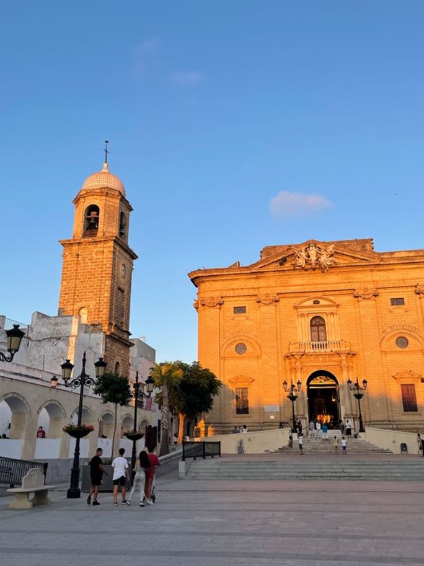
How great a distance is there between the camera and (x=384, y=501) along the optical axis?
1378cm

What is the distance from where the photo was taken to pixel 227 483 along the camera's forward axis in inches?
793

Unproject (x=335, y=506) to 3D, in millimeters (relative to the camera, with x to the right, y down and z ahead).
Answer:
(3136, 5686, 12854)

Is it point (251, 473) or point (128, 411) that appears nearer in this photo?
point (251, 473)

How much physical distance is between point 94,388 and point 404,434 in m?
20.7

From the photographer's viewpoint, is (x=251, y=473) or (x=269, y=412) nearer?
(x=251, y=473)

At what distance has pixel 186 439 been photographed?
43728mm

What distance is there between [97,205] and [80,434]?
106 ft

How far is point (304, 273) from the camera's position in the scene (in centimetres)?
4528

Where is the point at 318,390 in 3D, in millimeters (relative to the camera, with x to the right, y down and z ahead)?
(9511, 9592, 44884)

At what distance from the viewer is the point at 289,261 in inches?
1802

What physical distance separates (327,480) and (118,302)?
1124 inches

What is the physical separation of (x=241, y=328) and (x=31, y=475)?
1279 inches

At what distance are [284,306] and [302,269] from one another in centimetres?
363

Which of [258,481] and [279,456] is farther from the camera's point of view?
[279,456]

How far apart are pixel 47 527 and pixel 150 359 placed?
5633 centimetres

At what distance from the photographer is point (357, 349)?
42.4 metres

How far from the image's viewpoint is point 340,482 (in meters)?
19.6

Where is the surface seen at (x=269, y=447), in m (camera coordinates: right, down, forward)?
(4.00, 11.32, 34.86)

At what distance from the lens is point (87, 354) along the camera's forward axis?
135 feet

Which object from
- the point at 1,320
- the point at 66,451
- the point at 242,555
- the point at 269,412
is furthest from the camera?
the point at 269,412

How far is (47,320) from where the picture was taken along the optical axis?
41.7m

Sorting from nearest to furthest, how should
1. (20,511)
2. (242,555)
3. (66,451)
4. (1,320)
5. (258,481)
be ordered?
(242,555)
(20,511)
(258,481)
(66,451)
(1,320)
